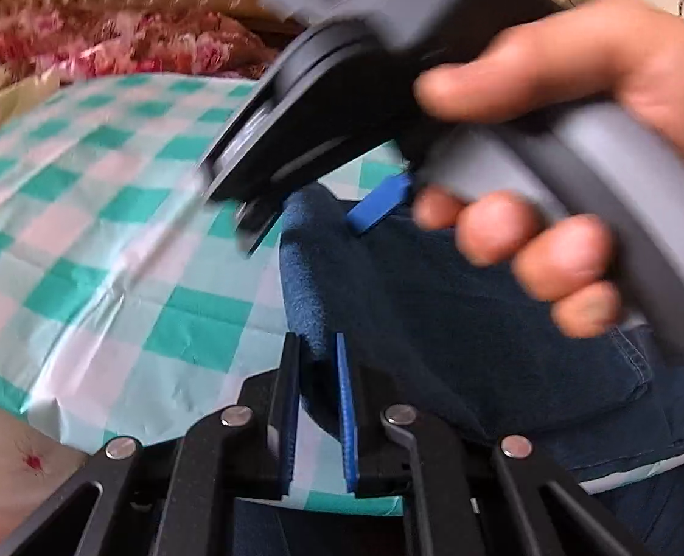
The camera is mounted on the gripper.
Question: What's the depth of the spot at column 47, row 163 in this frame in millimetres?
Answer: 311 mm

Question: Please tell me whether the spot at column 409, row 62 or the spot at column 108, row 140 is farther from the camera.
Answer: the spot at column 108, row 140

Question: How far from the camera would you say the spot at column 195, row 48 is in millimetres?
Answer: 825 mm

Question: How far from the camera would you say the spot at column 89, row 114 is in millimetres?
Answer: 408 mm

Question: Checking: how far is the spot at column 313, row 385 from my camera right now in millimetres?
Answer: 124 mm

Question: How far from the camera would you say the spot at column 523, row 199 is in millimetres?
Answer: 97 mm

